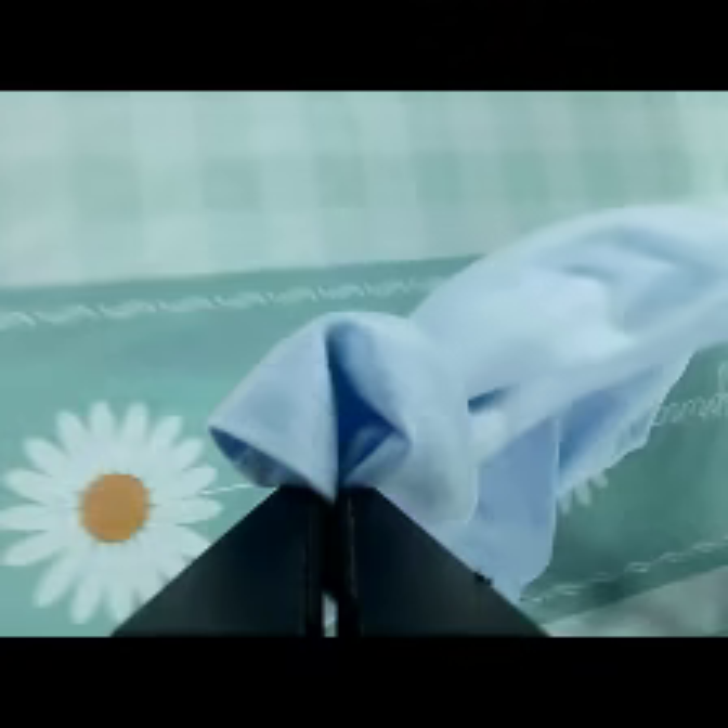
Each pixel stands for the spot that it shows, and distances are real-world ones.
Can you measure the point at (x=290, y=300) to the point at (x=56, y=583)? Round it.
0.22 meters
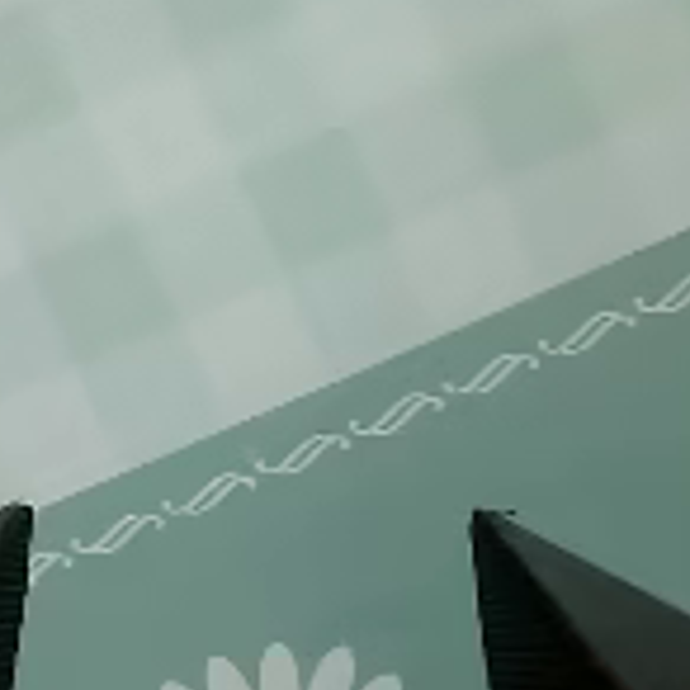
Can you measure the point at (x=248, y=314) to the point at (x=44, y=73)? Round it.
0.11 meters
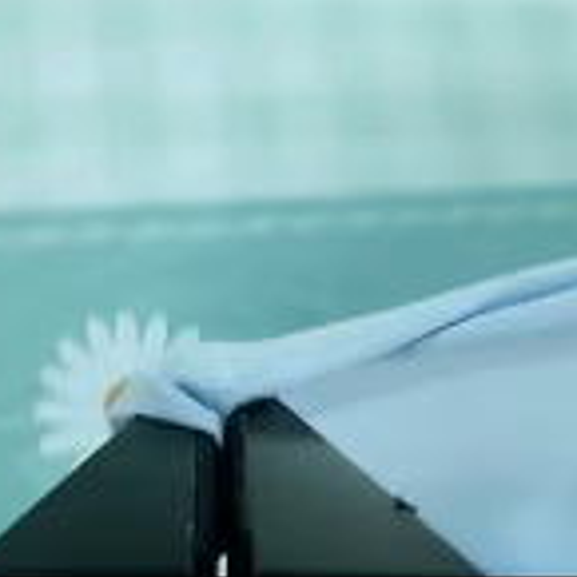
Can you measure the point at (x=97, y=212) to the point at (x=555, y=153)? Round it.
0.32 meters
